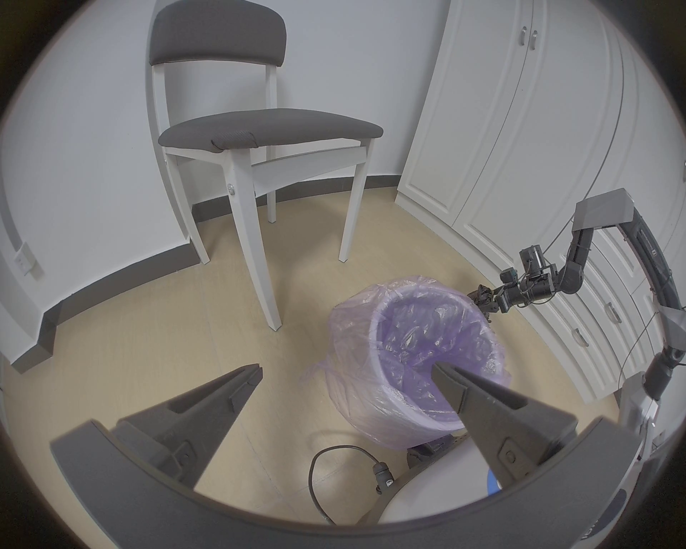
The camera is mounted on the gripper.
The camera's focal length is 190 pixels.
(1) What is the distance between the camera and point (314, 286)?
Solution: 57.1 centimetres.
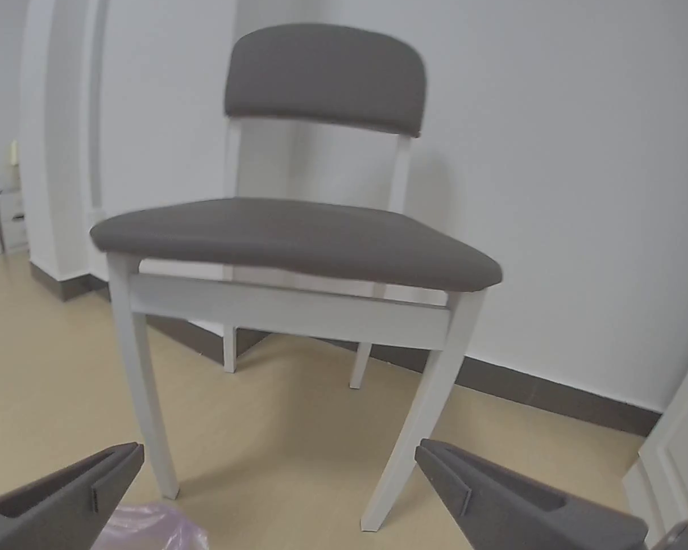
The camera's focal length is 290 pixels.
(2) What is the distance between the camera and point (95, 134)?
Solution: 72.8 centimetres.
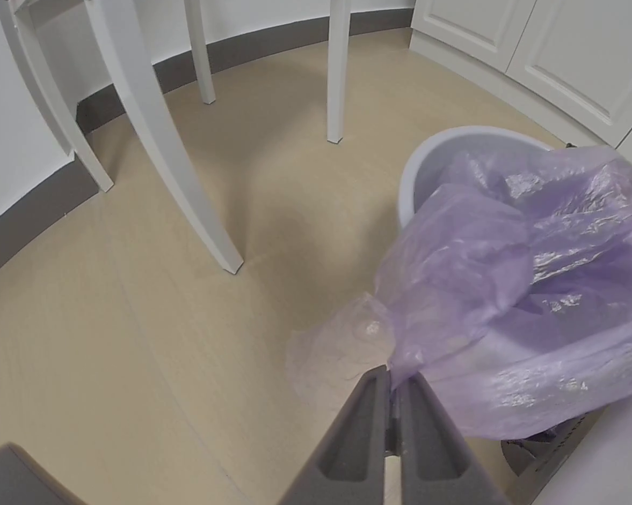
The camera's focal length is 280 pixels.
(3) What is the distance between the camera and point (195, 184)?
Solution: 27.4 centimetres.
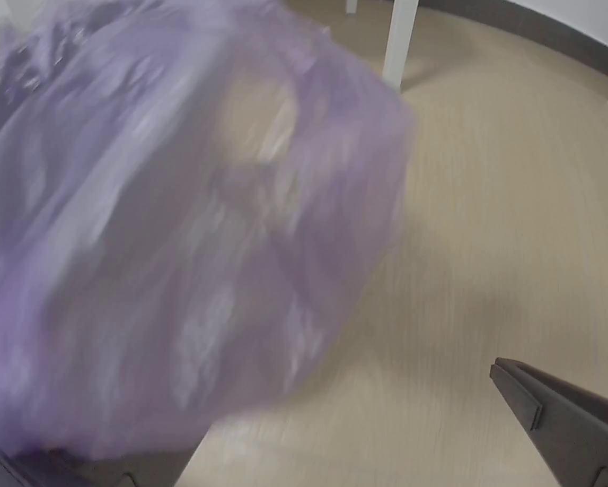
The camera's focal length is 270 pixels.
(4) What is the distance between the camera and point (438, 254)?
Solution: 27.5 centimetres.
